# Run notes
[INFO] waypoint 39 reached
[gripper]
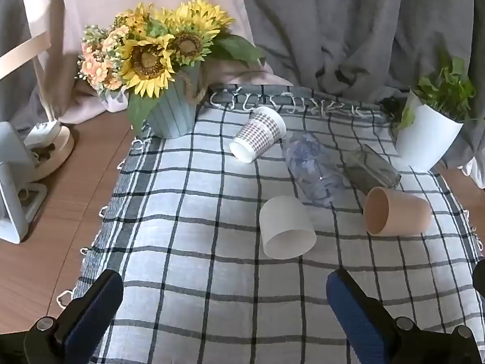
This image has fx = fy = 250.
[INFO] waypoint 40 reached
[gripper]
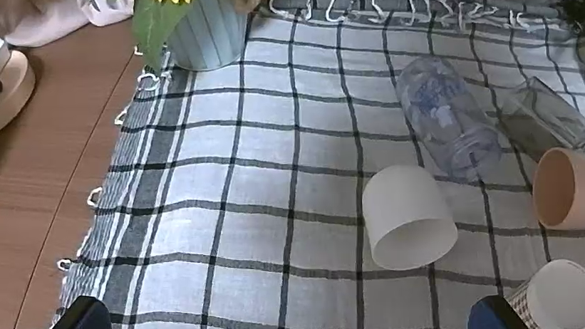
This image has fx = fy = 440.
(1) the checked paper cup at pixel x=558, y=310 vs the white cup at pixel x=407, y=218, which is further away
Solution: the white cup
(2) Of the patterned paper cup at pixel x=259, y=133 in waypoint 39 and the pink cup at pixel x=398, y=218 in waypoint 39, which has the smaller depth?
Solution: the pink cup
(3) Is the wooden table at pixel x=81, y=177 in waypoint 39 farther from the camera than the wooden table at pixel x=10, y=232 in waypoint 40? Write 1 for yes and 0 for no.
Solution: 1
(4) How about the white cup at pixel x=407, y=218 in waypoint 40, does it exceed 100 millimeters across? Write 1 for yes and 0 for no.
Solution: 0
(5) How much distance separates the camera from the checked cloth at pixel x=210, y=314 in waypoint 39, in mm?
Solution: about 281 millimeters
